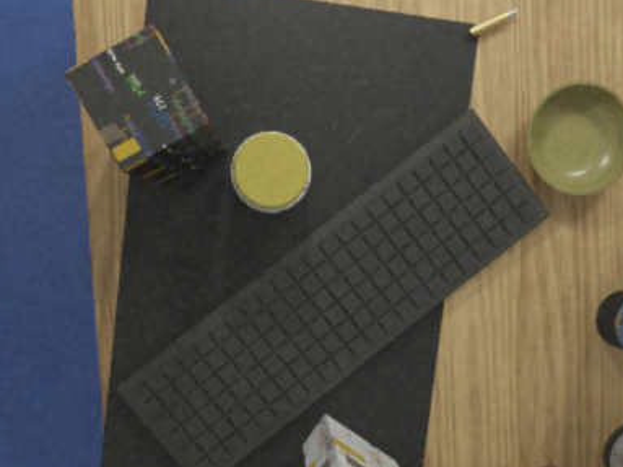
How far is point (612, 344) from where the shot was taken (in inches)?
26.70

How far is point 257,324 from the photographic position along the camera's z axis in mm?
652

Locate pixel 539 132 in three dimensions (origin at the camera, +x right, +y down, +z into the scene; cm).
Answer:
(22.3, -9.9, 67.9)

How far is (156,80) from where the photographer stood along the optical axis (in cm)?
46.8

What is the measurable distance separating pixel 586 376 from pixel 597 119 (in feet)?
0.849

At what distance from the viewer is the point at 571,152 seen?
0.683m

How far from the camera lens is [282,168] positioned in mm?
572

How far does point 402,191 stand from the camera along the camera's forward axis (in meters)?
0.662

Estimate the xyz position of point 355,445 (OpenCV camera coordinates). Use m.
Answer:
(0.041, 0.197, 0.630)

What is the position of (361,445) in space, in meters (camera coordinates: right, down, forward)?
(0.048, 0.202, 0.648)

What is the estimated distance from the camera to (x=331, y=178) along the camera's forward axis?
26.43 inches

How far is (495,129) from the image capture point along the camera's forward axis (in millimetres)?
682

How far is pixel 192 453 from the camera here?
65.0cm
